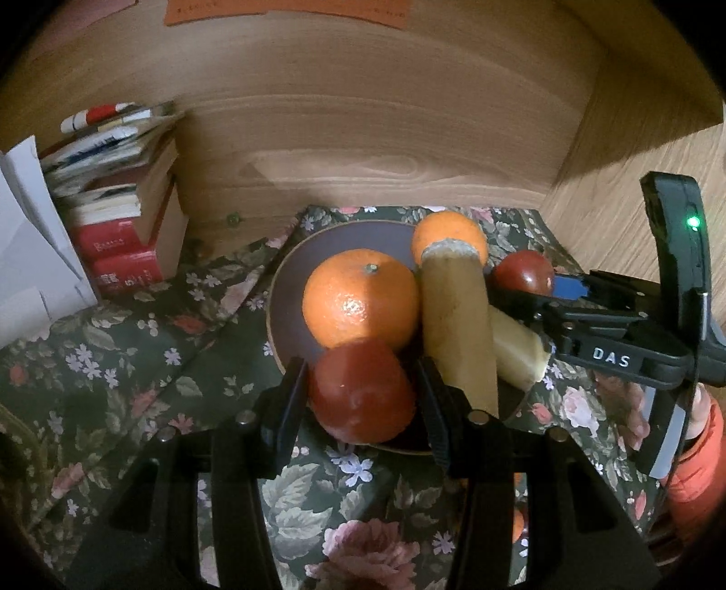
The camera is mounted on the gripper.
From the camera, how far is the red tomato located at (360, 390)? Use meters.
0.10 m
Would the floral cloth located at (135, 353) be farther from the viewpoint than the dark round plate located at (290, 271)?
nope
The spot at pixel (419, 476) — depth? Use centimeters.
13 cm
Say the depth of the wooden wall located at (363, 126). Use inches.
9 in
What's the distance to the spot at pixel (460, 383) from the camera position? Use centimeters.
11 cm
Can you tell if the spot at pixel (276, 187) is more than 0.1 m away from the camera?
yep
